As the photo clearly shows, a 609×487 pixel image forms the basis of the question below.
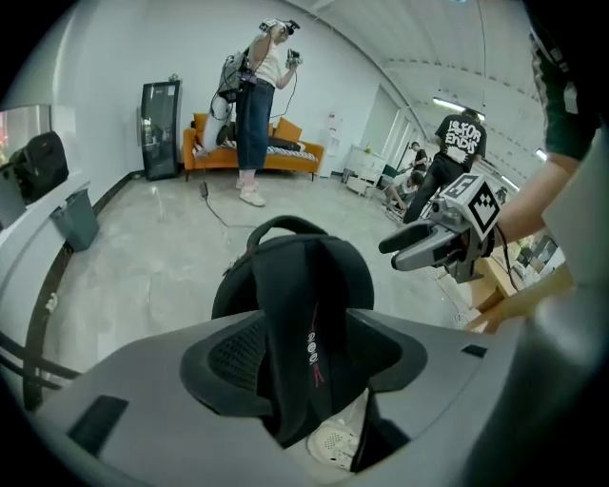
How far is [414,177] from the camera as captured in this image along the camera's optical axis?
2019 mm

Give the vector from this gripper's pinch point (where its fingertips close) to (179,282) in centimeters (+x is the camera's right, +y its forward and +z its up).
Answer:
(-57.3, 39.5, -13.8)

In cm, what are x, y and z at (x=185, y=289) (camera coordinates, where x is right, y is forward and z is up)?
(-52.2, 49.4, -21.4)

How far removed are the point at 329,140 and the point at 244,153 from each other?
7.288 ft

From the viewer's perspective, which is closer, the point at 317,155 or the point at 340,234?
the point at 340,234

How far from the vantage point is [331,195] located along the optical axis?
2.04 metres

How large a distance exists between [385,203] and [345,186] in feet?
2.87

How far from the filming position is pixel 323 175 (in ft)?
9.79

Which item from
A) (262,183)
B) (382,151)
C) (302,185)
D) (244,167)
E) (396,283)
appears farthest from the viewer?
(382,151)

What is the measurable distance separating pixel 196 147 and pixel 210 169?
28.33 inches

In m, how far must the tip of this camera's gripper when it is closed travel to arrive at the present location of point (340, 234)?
1.11

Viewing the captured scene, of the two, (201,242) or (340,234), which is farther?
(340,234)

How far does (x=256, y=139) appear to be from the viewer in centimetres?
89.5

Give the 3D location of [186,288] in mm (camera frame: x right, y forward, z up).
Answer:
(-516, 501, -211)

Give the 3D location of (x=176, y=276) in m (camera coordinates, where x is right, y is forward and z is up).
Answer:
(-0.601, 0.523, -0.168)

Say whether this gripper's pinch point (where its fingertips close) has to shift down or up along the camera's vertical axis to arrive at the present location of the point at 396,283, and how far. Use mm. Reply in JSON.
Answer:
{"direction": "down", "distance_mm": 243}

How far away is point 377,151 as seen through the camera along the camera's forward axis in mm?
4135

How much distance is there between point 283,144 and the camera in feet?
6.07

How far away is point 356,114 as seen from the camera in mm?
2698

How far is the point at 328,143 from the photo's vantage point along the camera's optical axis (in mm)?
2497

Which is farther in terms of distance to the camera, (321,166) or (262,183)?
(321,166)

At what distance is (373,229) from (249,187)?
1.31m

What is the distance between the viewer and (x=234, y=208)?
3.538ft

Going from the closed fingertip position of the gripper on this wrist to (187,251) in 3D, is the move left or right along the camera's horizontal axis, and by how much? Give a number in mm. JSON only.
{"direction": "left", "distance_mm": 646}

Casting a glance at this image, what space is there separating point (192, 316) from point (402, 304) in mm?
1050

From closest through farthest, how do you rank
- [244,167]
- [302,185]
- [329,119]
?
[244,167], [302,185], [329,119]

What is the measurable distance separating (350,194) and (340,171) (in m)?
1.65
